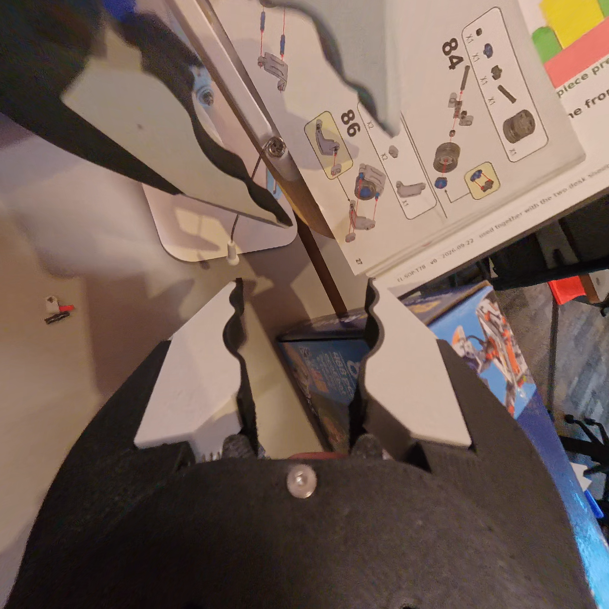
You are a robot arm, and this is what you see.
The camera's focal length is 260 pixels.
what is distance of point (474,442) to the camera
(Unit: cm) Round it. roughly 6 cm
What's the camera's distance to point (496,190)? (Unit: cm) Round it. roughly 14 cm
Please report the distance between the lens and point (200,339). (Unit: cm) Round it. roughly 9 cm
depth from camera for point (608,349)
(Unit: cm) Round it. roughly 282 cm
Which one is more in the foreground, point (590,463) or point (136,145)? point (136,145)
